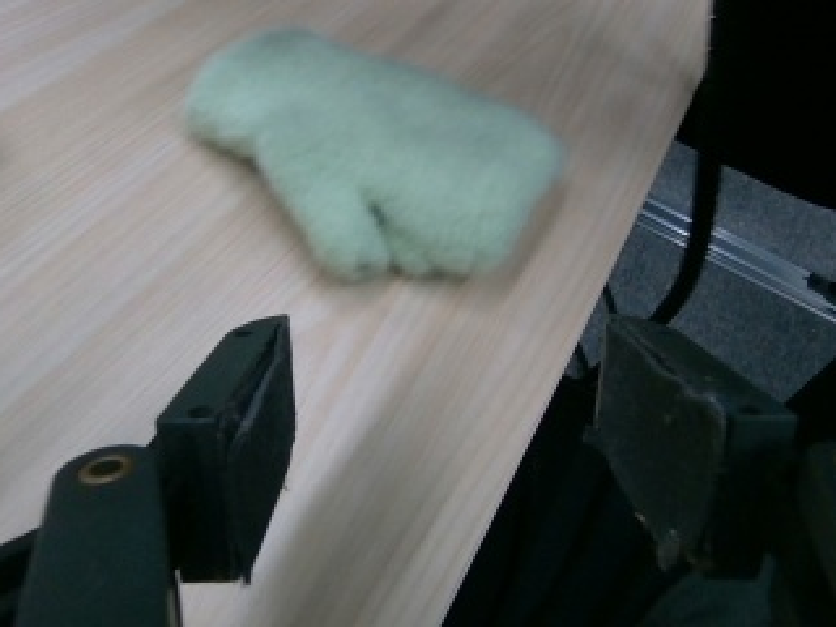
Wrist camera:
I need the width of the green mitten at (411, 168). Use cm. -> Looks like 11.4 cm.
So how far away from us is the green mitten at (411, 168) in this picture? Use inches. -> 6.7 in, roughly.
